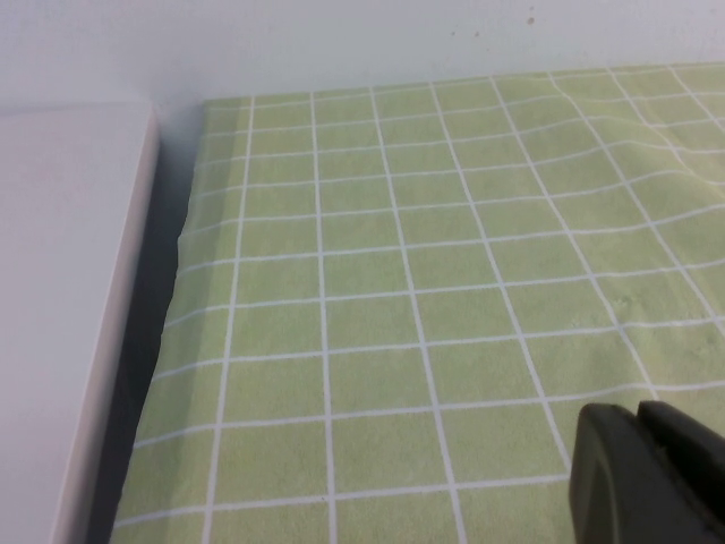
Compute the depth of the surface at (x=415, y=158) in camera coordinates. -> Around 51.6 cm
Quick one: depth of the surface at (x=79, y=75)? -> Around 58.9 cm
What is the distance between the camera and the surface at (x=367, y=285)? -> Around 40.8 cm
